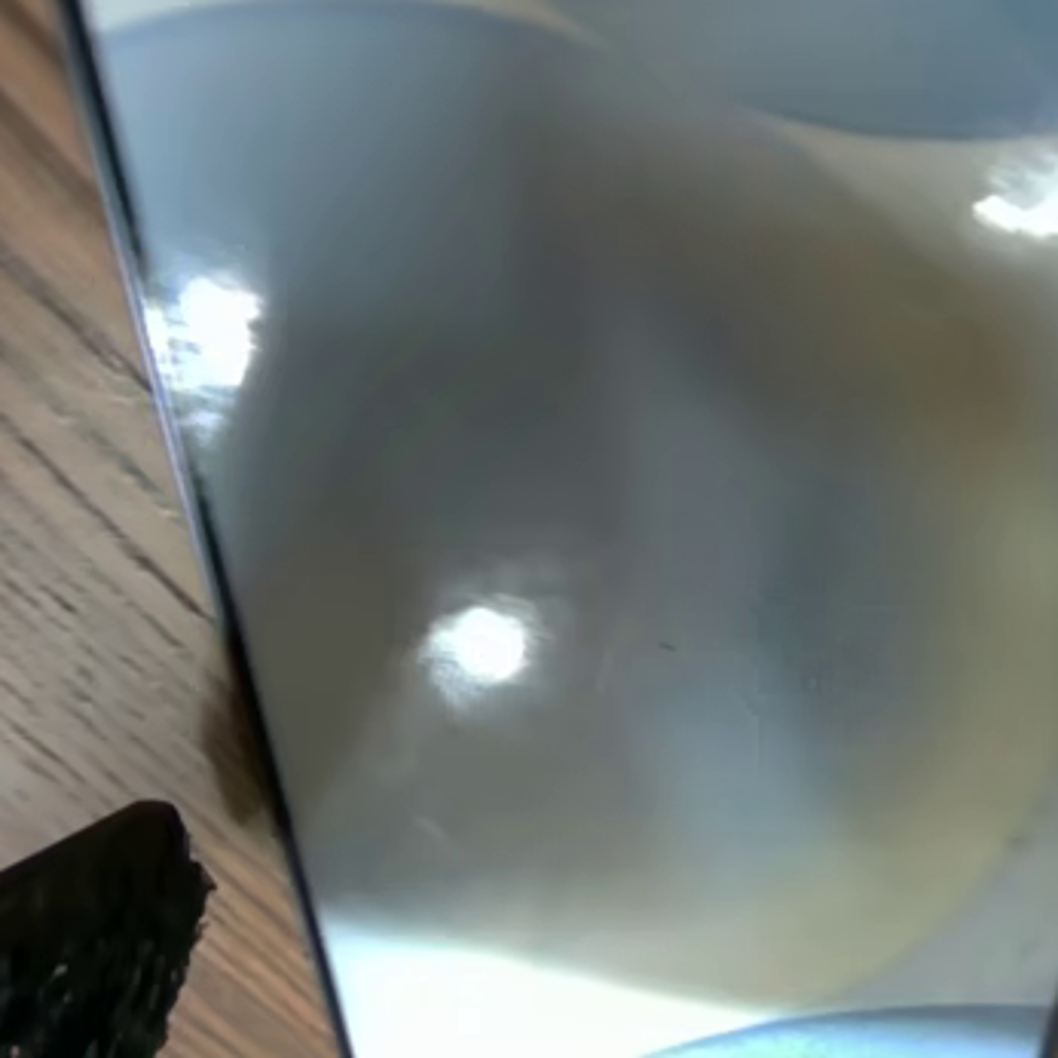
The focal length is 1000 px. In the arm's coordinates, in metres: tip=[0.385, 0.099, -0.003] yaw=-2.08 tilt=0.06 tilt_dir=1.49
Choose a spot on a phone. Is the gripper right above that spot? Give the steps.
Phone: at (723, 288)
Spot straight below the gripper: (671, 860)
Offset right in the picture ≈ 0.004 m
Offset up in the picture ≈ 0.057 m
Picture right, in the arm's axes = (cos(yaw), sin(yaw)) = (cos(-2.08), sin(-2.08)) = (-0.487, -0.873)
Picture up, in the arm's axes = (-sin(yaw), cos(yaw)) = (0.873, -0.487)
Move = offset right · picture right + offset up · picture up = 0.004 · (-0.487, -0.873) + 0.057 · (0.873, -0.487) = (0.048, -0.031) m
Target = tip + move = (0.385, 0.099) + (0.048, -0.031) = (0.433, 0.068) m
Distance to move = √(0.048² + (-0.031)²) = 0.057 m
Lined up (within 0.02 m)? 0.057 ≥ 0.02, so no
